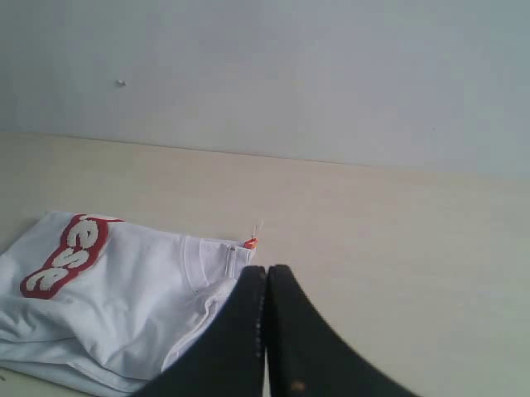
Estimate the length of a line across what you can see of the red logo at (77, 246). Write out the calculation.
Real size ≈ 13.2 cm
Endpoints: (37, 298), (102, 216)
Size in pixels = √((102 − 37)² + (298 − 216)²) = 105 px
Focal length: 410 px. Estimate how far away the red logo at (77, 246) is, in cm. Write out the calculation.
Distance = focal length × real size / size in pixels = 410 × 13.2 / 105 = 51.5 cm
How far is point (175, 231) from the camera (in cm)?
58.6
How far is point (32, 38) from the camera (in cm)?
76.6
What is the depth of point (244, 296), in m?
0.096
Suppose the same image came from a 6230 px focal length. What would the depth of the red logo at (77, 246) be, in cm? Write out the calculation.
Distance = focal length × real size / size in pixels = 6230 × 13.2 / 105 = 783.2 cm
